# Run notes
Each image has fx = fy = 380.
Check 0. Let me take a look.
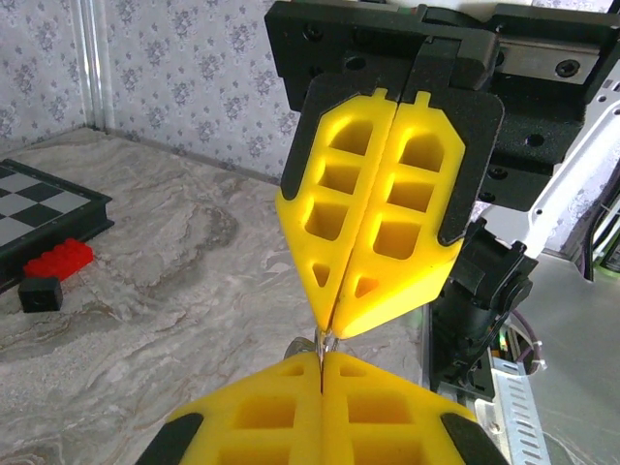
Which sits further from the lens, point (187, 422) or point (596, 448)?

point (596, 448)

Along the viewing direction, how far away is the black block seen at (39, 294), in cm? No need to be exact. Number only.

37

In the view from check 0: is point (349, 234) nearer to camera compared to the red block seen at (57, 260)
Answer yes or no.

yes

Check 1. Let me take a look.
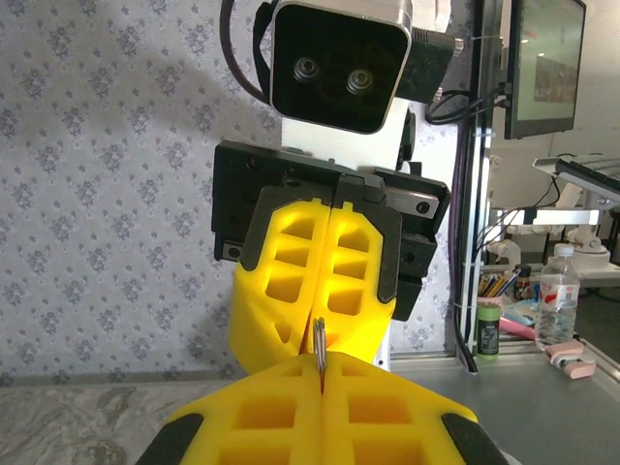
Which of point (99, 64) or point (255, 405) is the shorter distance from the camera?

point (255, 405)

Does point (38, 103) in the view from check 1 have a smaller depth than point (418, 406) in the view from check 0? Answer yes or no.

no

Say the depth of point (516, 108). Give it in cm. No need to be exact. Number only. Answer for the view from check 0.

12

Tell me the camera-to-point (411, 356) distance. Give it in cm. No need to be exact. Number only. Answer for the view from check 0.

44

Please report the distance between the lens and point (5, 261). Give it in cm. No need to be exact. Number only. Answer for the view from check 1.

73

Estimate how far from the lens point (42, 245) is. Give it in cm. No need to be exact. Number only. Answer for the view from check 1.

72

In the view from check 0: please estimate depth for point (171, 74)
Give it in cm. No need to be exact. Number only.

76

